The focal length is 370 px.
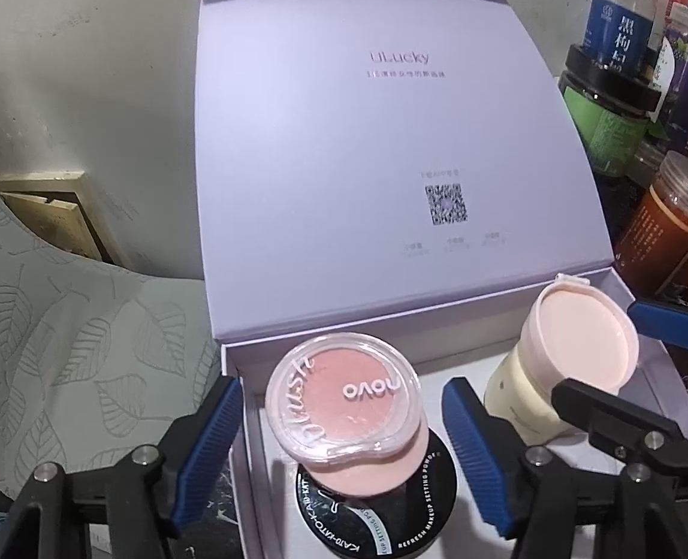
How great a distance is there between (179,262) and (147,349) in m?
0.18

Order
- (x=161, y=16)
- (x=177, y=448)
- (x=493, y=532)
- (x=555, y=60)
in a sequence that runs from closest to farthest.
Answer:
1. (x=177, y=448)
2. (x=493, y=532)
3. (x=555, y=60)
4. (x=161, y=16)

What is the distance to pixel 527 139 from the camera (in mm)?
180

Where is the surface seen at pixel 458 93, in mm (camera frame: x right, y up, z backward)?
(63, 103, -179)

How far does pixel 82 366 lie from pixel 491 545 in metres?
0.61

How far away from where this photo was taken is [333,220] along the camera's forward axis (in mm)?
159

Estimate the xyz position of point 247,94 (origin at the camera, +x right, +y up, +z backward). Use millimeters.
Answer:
(-48, 93, -165)

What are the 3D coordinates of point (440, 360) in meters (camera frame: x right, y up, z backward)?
(0.055, -0.047, -0.204)

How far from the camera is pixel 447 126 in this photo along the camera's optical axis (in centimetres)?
17.4

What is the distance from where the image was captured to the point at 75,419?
1.387 feet

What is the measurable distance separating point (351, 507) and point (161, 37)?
46.8 centimetres

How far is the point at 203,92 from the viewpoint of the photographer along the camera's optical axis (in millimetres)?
163

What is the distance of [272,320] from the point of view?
0.15m

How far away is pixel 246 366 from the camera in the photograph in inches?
6.40

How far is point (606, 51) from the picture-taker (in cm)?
20.4

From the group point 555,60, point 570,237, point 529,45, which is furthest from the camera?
point 555,60

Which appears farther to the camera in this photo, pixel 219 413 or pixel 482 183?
pixel 482 183

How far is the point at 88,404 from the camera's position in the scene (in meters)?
0.44

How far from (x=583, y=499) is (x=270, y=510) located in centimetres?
13.7

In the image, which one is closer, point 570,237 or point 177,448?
point 177,448

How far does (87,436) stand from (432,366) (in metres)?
0.51

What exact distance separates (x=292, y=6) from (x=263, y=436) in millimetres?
249
